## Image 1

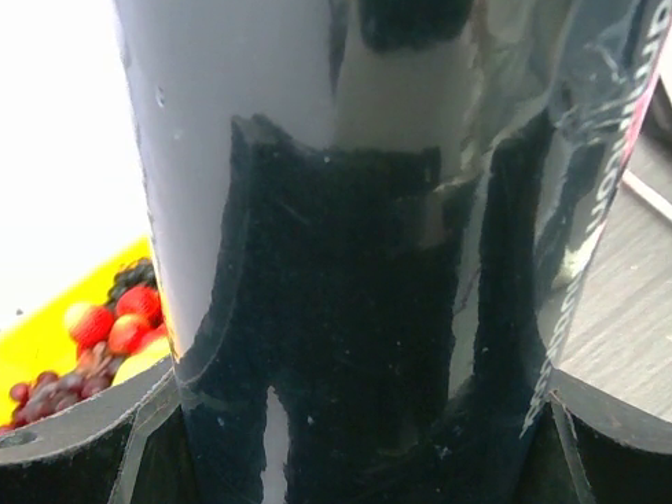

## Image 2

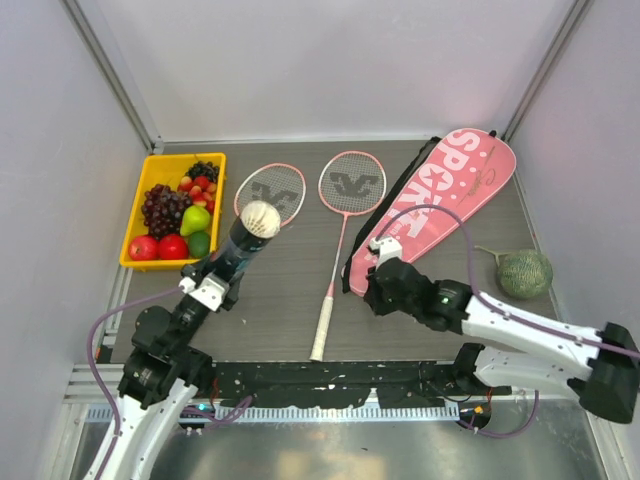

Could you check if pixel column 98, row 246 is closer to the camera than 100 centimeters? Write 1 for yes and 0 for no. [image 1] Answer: 1
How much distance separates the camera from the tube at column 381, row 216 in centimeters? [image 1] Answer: 5.7 centimeters.
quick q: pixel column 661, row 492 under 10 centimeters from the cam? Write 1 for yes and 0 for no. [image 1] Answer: 1
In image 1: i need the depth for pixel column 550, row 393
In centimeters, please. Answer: 9.0 centimeters.
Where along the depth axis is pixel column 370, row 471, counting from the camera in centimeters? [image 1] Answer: 7.5 centimeters.
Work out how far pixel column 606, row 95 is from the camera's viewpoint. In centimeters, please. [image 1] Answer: 5.6 centimeters.
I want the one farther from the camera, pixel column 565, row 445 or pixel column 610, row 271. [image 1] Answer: Pixel column 610, row 271.
